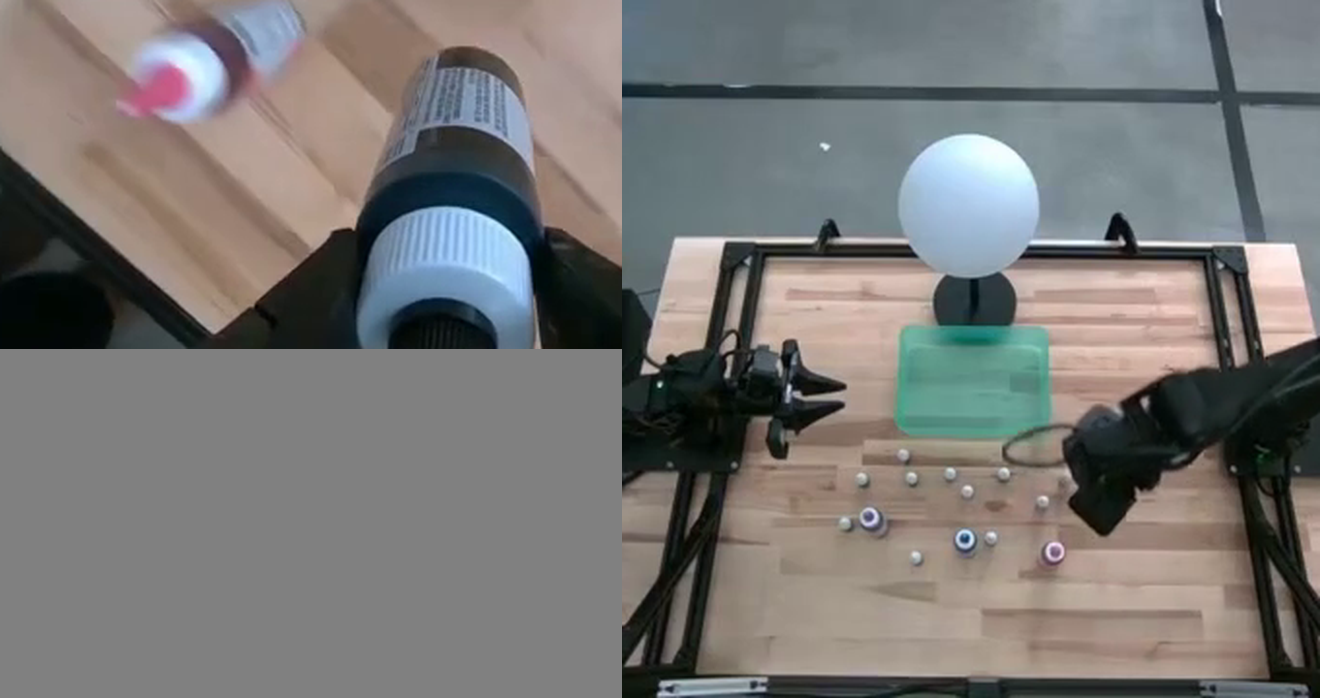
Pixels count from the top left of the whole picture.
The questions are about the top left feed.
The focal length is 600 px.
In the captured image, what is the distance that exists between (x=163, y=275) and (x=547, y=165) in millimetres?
229

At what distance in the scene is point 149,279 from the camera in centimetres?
38.0

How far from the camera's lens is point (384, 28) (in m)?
0.273

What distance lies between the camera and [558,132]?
269 millimetres

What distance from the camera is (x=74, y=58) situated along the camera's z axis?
32.8 centimetres

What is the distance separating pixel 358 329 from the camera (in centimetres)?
9.1

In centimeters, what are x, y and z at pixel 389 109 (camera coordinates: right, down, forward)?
(3.9, -3.1, 28.9)

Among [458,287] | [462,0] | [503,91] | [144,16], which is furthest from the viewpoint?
[144,16]

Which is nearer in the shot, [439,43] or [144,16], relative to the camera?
[439,43]

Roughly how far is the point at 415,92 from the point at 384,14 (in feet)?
0.450

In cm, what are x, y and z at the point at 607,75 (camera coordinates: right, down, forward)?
(13.3, -4.5, 25.2)

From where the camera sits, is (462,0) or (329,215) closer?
(462,0)

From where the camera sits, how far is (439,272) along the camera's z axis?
8.5cm

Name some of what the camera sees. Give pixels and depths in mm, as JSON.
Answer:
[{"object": "dark bottle", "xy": [458, 139], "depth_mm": 112}]

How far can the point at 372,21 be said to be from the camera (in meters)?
0.274

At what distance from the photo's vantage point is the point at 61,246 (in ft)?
1.265

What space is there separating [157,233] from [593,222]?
0.238 meters
